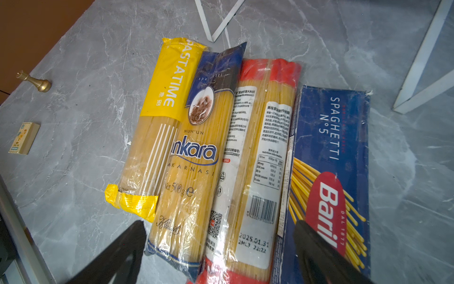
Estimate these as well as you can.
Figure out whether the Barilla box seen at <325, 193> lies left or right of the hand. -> Easy: right.
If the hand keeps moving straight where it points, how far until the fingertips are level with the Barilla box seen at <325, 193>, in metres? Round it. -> That'd be 0.04 metres.
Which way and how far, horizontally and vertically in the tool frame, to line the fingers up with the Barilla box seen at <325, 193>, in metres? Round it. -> Go 0.10 metres to the right and 0.02 metres down.
